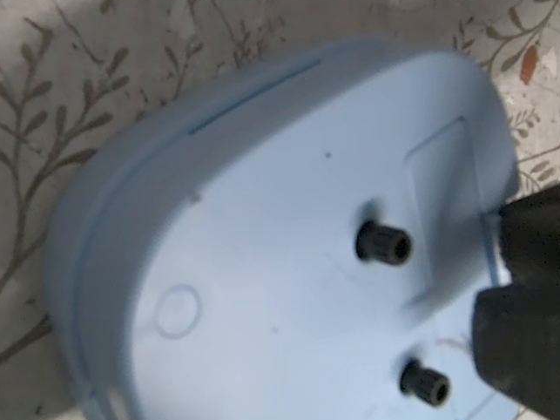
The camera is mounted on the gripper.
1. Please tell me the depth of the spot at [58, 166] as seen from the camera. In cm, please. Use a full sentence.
The image puts the spot at [58, 166] at a depth of 10.2cm.
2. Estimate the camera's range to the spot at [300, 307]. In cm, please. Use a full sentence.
In camera coordinates, the spot at [300, 307] has a depth of 9.1cm.
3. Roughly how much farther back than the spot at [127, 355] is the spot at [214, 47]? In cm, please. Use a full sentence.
The front-to-back separation from the spot at [127, 355] back to the spot at [214, 47] is 4.2cm.
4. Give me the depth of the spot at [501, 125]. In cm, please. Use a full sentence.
The estimated depth of the spot at [501, 125] from the camera is 11.5cm.
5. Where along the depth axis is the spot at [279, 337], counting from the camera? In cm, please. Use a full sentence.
The scene depth at the spot at [279, 337] is 8.9cm.
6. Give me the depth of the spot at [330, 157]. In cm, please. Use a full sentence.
The camera's distance to the spot at [330, 157] comes out to 9.1cm.
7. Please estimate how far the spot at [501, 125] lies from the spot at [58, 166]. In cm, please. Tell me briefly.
Straight-line distance, the spot at [501, 125] to the spot at [58, 166]: 8.2cm.
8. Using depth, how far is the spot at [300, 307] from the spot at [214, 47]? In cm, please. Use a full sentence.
Going straight from the spot at [300, 307] to the spot at [214, 47] covers 5.5cm.
